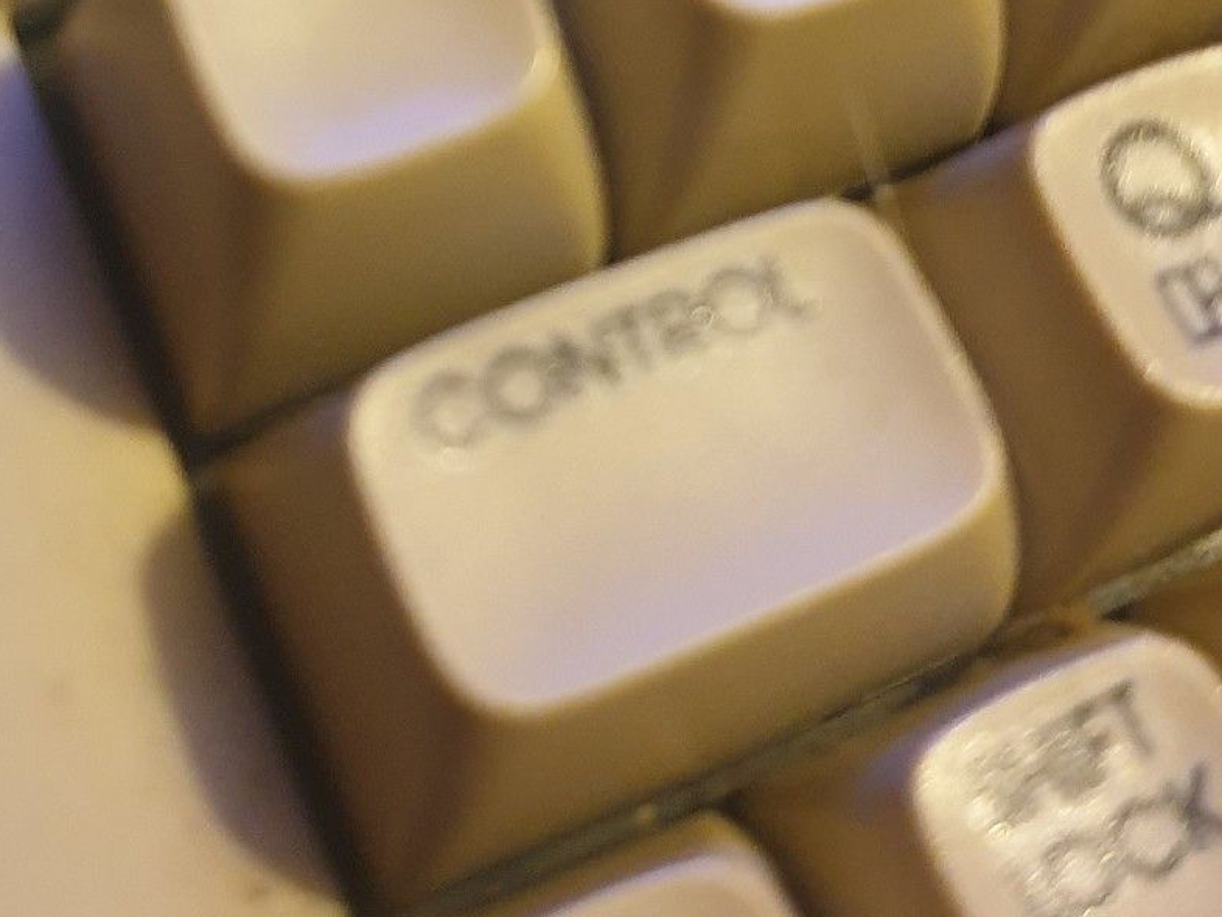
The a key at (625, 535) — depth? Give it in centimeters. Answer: approximately 14.5 cm
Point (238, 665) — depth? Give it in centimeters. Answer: approximately 14.8 cm
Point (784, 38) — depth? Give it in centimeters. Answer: approximately 15.3 cm
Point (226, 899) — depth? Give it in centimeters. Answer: approximately 14.4 cm
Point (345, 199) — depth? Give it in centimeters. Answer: approximately 14.6 cm
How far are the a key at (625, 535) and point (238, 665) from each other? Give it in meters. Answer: approximately 0.017 m
